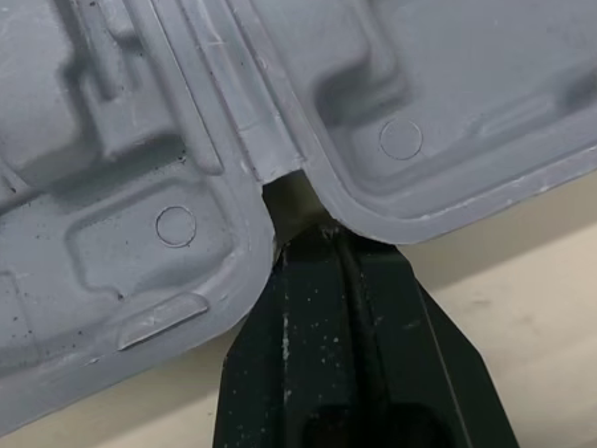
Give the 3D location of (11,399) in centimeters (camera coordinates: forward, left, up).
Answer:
(8.1, 4.5, -2.8)

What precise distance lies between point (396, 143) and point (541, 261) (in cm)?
3.7

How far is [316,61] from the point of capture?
87 millimetres

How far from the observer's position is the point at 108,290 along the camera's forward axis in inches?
3.95

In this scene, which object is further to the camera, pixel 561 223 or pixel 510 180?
pixel 561 223

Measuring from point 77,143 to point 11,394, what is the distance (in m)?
0.042

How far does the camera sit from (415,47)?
10.1 cm

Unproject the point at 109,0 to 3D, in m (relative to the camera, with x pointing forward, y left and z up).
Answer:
(0.091, 0.034, 0.040)

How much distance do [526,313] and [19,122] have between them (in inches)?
3.98

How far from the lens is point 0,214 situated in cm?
10.1

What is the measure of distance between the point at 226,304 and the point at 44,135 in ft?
0.148

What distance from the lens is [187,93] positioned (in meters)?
0.084

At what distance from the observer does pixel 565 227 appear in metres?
0.103

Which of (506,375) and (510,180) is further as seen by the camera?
(506,375)

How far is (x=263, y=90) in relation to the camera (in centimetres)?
8.5

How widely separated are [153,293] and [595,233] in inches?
3.34

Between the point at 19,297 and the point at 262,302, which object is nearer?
the point at 262,302

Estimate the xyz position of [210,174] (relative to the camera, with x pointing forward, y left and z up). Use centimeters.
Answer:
(8.2, 1.4, 0.8)

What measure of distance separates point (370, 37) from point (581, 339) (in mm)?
71

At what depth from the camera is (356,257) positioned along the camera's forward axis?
8.5 centimetres

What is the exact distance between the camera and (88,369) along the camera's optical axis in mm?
80
